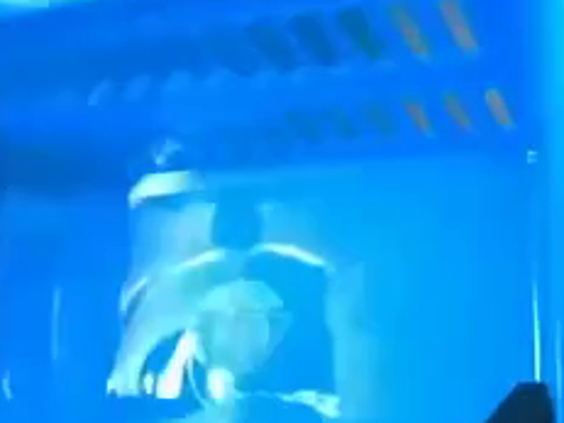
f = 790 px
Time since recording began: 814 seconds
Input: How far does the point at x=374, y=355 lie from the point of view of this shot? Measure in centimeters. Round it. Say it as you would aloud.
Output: seventeen centimetres
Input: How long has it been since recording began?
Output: It has been 814 seconds since recording began.
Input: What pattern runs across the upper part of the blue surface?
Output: Two rows of slanted slots
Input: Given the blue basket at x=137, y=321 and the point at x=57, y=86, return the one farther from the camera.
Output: the blue basket at x=137, y=321
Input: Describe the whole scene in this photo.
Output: The view is blurry and almost entirely bright blue, apparently looking into a blue plastic container with rows of slots near the top. A pale, whitish object with darker blue patches sits inside it, left of centre. A small dark tip pokes in at the bottom right corner.
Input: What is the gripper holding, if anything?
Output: Nothing that can be seen
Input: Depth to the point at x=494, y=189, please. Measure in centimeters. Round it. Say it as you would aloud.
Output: sixteen centimetres
